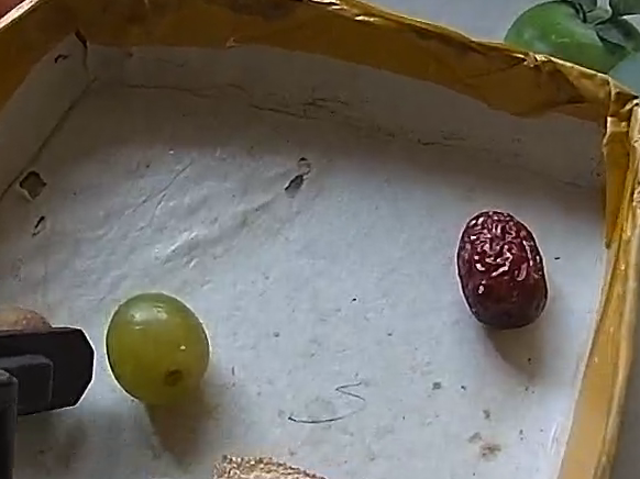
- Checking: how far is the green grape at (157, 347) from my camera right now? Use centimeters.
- It's 15.0 cm away.
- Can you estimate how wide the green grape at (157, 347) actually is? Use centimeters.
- Around 2.3 cm across.
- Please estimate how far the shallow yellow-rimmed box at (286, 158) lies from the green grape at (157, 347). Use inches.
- The distance is about 3.0 in.
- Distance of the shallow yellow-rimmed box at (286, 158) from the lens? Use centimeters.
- The shallow yellow-rimmed box at (286, 158) sits about 19.5 cm away.
